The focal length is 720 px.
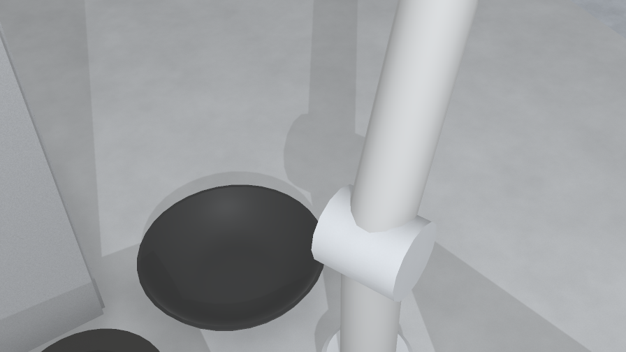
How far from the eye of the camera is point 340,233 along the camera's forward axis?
1.360 feet

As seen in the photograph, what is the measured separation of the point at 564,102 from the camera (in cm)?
78.3

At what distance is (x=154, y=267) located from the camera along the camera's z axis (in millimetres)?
597

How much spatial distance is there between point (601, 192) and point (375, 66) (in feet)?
0.957

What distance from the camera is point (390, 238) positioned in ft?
1.323

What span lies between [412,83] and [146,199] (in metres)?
0.389

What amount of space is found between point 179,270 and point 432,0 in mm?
356

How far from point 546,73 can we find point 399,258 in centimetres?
50.3

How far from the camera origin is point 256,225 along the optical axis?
0.645 metres

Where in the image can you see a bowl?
(229, 258)

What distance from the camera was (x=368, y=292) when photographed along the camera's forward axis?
0.435 meters

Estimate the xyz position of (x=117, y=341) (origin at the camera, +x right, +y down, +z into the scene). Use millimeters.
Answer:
(-141, 119, 517)

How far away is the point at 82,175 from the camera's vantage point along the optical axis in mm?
714

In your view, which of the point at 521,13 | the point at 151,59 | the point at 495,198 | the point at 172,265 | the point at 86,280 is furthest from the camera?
the point at 521,13

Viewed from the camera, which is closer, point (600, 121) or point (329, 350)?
point (329, 350)

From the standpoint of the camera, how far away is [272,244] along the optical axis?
2.086ft

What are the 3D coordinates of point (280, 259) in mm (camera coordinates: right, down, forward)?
(-28, 73, 625)
